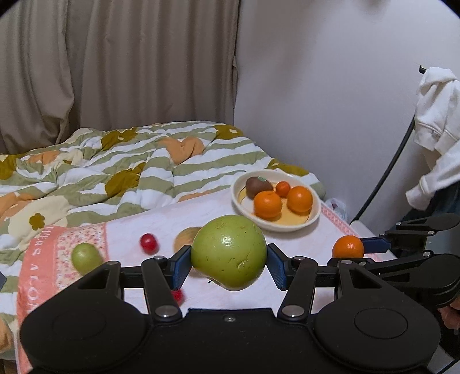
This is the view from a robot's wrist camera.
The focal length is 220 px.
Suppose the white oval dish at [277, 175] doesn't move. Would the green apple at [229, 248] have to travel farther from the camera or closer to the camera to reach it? farther
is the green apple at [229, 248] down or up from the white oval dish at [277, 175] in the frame down
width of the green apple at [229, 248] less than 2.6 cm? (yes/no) No.
